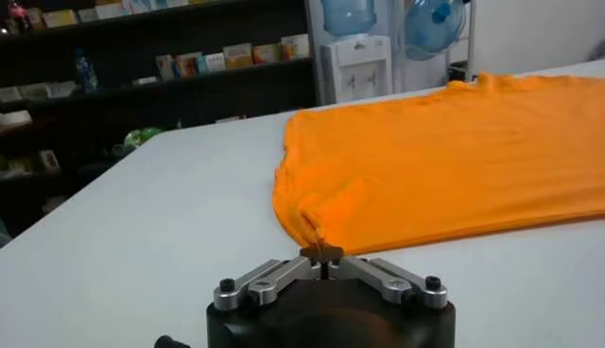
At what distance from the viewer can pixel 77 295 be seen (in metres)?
0.230

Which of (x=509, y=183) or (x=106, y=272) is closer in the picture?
(x=106, y=272)

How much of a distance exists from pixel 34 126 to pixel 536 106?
1858 mm

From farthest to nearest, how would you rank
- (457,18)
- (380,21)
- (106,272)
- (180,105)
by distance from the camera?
(180,105), (380,21), (457,18), (106,272)

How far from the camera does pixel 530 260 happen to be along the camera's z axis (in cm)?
19.2

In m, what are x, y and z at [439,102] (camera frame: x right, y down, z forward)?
(0.238, -0.132, 0.550)

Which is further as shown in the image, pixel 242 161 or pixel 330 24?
pixel 330 24

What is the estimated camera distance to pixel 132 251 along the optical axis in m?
0.273

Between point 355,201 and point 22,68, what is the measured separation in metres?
2.231

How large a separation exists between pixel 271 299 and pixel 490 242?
155 millimetres

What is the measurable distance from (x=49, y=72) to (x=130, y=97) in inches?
17.31

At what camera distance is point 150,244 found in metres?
0.278

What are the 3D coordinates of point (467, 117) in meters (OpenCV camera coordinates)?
(0.240, -0.088, 0.458)

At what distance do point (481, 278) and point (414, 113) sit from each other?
1.246ft

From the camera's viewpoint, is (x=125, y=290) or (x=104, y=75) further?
(x=104, y=75)

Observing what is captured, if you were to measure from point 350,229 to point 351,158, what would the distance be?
0.146 metres

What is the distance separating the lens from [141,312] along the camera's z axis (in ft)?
0.667

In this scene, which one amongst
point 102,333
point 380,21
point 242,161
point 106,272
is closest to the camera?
point 102,333

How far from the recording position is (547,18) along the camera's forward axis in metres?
1.856

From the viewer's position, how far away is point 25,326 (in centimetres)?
20.9

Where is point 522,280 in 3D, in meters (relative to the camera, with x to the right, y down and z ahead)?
(0.127, 0.060, 0.179)

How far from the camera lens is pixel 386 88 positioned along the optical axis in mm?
1567

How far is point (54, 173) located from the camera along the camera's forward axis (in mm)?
1723
